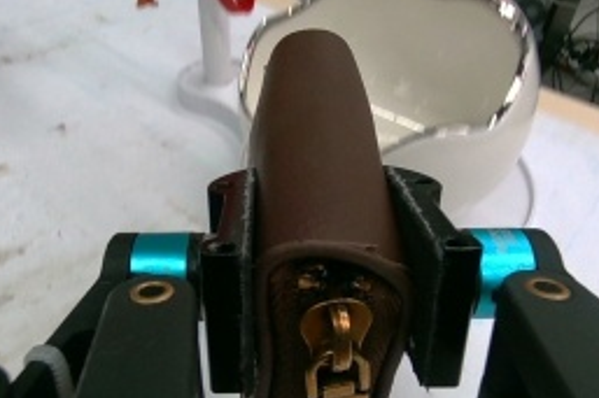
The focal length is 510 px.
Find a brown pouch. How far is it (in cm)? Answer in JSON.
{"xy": [329, 271], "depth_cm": 8.3}
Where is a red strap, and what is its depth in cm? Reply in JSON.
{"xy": [241, 1], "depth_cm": 29.2}
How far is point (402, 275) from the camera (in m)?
0.084
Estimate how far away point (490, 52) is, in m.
0.218
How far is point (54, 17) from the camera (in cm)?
46.4
